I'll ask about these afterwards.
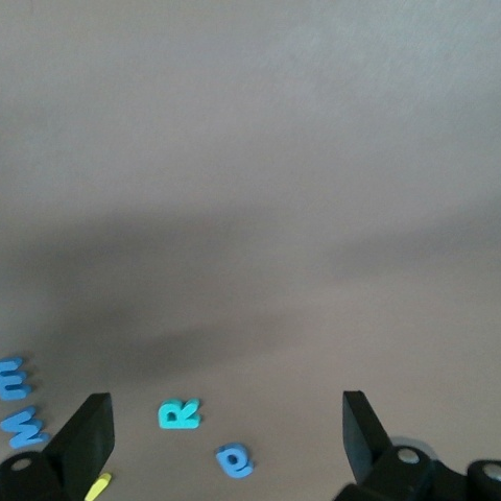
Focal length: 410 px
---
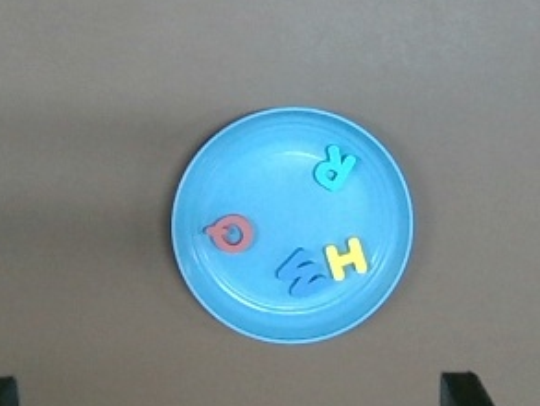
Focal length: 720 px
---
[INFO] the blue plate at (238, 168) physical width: 19.8 cm
